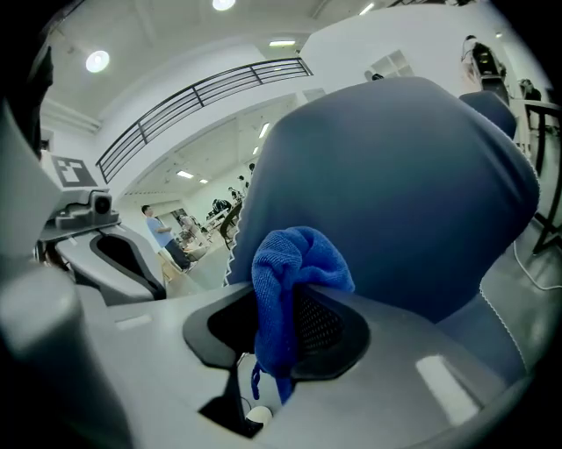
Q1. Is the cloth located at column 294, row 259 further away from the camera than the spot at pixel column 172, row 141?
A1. No

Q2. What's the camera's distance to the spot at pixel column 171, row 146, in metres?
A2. 2.167 m

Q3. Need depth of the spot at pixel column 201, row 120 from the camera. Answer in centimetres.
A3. 220.3 cm

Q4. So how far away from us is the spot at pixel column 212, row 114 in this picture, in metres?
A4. 2.228 m

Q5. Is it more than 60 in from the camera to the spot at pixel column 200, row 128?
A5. Yes

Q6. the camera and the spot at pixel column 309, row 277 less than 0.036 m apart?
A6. No

